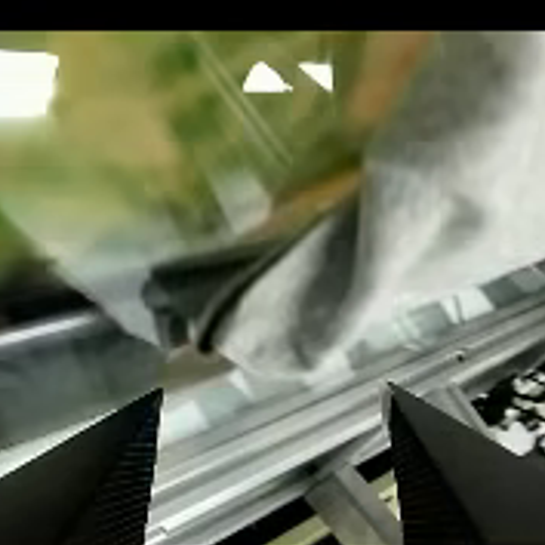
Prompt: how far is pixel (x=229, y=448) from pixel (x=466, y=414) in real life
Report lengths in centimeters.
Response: 14.1

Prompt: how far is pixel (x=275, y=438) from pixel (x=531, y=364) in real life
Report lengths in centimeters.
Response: 39.5

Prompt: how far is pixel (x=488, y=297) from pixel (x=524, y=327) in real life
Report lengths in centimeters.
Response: 3.6

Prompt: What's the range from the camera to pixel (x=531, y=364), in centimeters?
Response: 69.5

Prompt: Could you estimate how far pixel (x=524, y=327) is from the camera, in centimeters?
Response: 51.1

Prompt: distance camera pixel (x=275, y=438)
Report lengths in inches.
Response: 15.1

